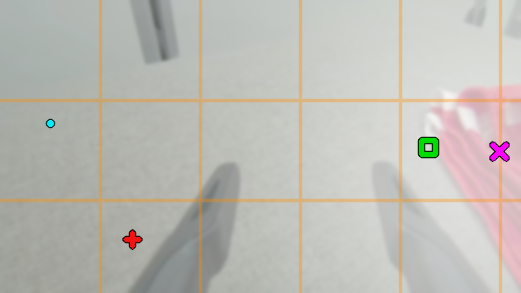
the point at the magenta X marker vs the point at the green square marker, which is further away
The point at the green square marker
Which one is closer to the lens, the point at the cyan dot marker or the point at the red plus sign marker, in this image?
The point at the red plus sign marker
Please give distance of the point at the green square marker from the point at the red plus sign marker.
About 183 millimetres
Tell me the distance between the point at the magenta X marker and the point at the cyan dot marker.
About 299 millimetres
